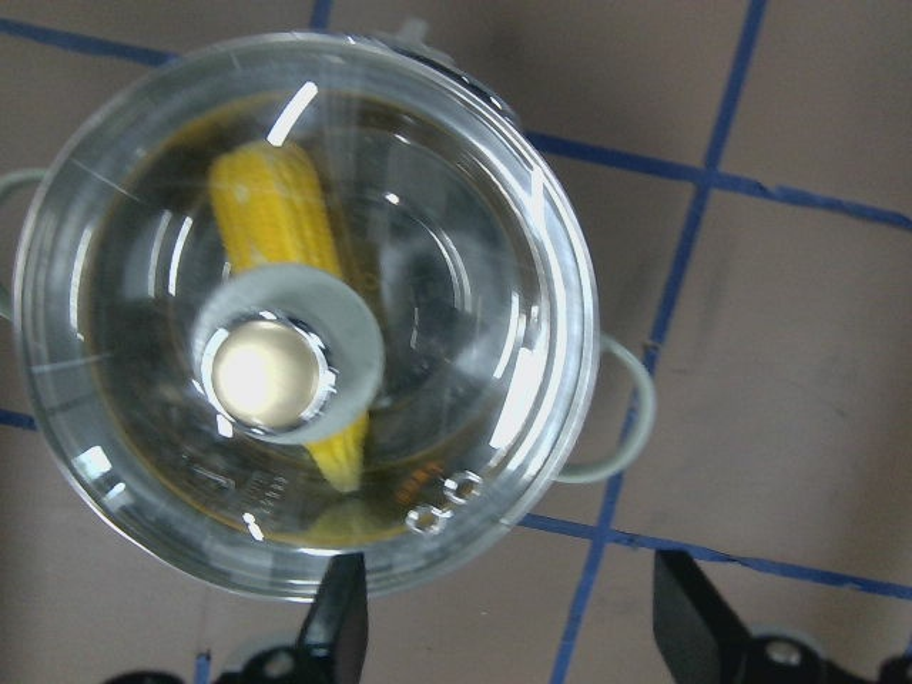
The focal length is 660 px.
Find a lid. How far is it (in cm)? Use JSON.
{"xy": [470, 285], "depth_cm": 35.5}
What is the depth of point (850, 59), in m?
0.38
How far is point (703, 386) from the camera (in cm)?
42.3
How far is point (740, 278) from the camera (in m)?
0.41
